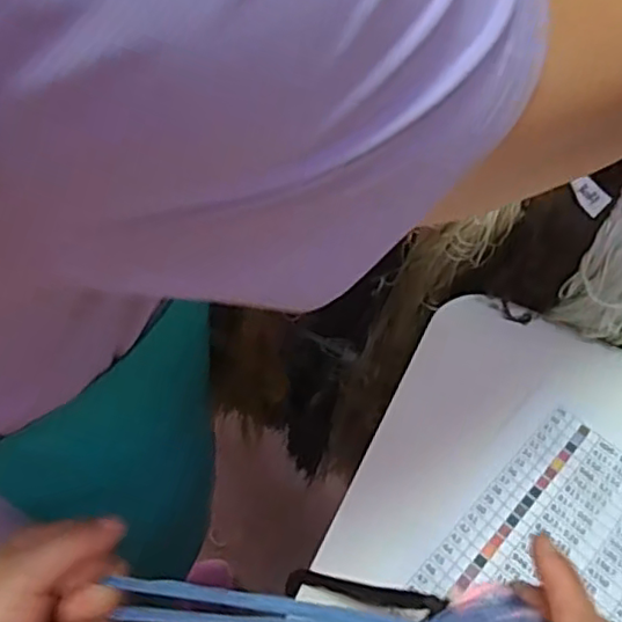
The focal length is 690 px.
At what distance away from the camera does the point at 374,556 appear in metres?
0.43

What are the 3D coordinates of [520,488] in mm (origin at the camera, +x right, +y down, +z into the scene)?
(136, 116, 465)

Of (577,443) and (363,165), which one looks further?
(577,443)

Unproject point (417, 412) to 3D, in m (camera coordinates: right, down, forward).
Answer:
(0.073, 0.070, 0.488)

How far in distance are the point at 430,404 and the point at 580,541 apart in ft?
0.41

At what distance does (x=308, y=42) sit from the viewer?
0.14 metres

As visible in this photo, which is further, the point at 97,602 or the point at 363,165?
the point at 97,602

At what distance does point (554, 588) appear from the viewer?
0.29 metres

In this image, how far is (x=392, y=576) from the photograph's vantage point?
1.388 ft

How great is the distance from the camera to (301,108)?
15.2cm

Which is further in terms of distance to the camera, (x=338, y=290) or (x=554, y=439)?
(x=554, y=439)

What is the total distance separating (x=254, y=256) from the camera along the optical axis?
0.21 meters

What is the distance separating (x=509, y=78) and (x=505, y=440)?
33.2 centimetres

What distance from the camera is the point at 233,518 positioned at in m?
1.28

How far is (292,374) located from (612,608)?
37.9 centimetres

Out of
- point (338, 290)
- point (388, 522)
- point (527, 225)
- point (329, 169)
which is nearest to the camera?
point (329, 169)

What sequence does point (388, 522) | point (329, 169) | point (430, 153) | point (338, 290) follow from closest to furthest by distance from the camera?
1. point (329, 169)
2. point (430, 153)
3. point (338, 290)
4. point (388, 522)

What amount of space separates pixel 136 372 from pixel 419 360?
20.4 centimetres

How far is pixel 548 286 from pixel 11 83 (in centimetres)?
44.6

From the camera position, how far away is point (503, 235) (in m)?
0.50

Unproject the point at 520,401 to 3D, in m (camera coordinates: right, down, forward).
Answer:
(0.147, 0.063, 0.500)

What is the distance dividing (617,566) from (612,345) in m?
0.16

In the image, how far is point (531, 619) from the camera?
1.051 feet
